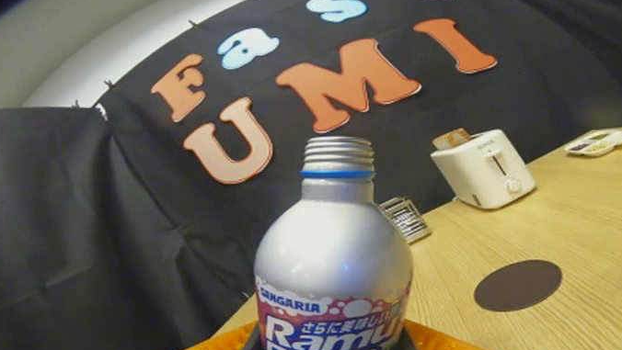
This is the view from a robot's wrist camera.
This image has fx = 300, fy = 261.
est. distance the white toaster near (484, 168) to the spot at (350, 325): 53.3 cm
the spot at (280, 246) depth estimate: 10.7 cm
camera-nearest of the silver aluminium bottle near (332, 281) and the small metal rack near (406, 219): the silver aluminium bottle
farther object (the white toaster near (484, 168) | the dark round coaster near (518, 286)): the white toaster
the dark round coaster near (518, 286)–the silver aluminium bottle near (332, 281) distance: 31.4 cm
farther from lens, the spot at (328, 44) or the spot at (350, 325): the spot at (328, 44)
